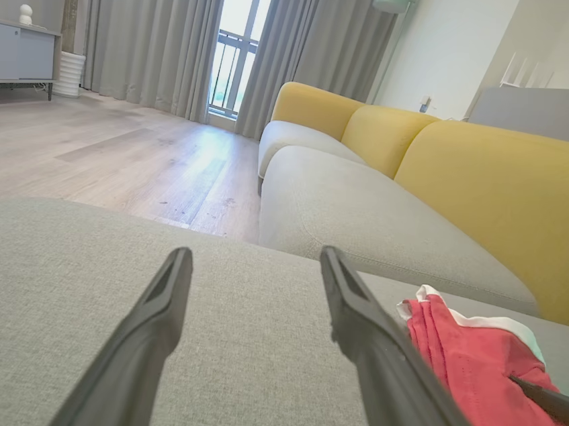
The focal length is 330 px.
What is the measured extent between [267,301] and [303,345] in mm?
59

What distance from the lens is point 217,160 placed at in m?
2.286

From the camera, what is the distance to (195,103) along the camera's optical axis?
3491 millimetres

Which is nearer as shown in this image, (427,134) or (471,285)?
(471,285)

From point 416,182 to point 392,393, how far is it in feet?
5.029

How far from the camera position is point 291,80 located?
3.479 m

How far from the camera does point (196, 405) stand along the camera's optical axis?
18.9 cm

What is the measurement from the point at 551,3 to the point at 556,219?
1470 millimetres

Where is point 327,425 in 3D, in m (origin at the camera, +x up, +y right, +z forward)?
(-0.137, 0.028, 0.205)

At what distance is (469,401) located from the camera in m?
0.227

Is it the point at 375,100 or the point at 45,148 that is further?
the point at 375,100

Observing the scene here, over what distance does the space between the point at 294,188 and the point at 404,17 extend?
3.057 metres

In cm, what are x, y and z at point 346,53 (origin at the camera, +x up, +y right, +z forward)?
(160.4, 61.0, 343.2)

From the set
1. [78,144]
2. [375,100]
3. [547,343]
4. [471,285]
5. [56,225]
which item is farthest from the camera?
[375,100]

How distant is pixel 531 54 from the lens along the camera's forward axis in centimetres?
172.1

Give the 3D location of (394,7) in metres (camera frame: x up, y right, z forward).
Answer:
(1.734, 0.919, 2.900)

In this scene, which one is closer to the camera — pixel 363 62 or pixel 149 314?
pixel 149 314

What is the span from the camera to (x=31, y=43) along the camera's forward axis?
6.610 feet

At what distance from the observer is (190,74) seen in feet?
11.127

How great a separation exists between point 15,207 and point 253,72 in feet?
11.219

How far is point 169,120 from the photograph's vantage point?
3139mm

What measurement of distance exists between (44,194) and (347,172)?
43.24 inches

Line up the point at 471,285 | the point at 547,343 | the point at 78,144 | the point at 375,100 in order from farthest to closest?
1. the point at 375,100
2. the point at 78,144
3. the point at 471,285
4. the point at 547,343
